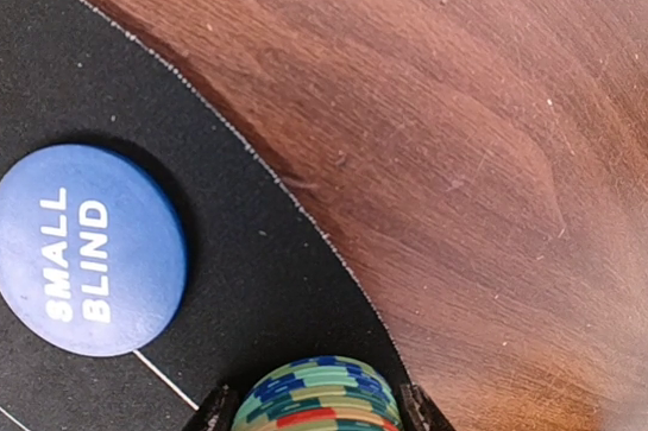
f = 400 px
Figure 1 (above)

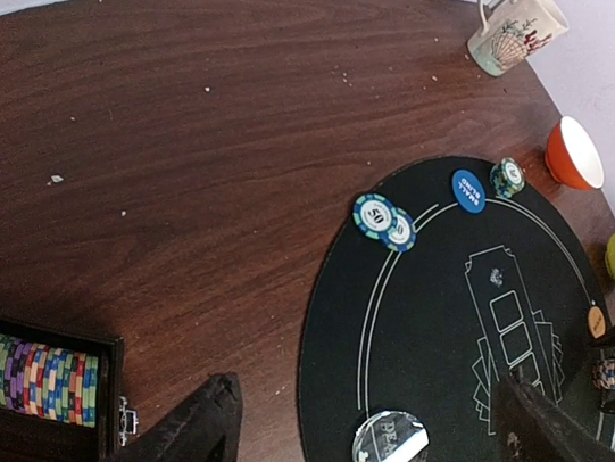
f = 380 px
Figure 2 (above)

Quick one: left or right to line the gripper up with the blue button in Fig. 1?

Left

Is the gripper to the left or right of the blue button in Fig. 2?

Left

